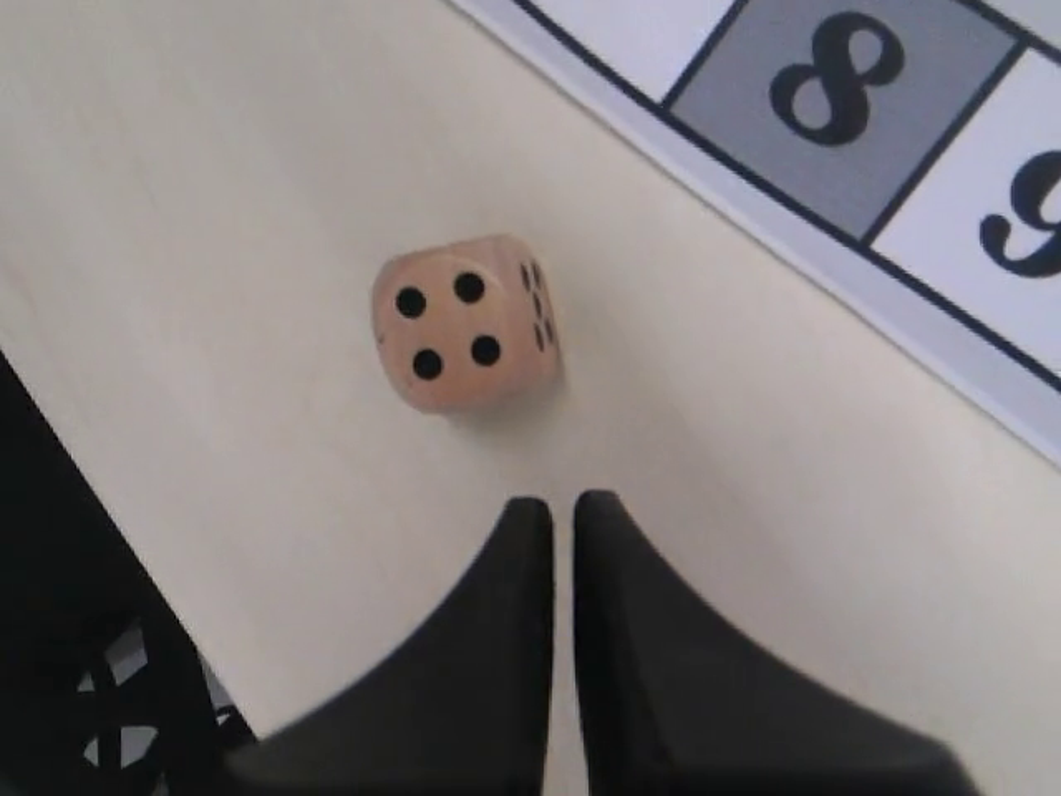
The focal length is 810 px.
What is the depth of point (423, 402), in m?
0.16
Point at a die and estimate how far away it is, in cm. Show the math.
Location: (466, 324)
Opposite edges: (377, 347), (552, 308)
Apparent size = sqrt((552 - 377)**2 + (347 - 308)**2) = 179 px
Real size ~ 3.6 cm
Distance = focal length * real size / apparent size = 810 * 3.6 / 179 = 16.3 cm
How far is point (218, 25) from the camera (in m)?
0.17
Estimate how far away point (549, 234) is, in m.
0.17
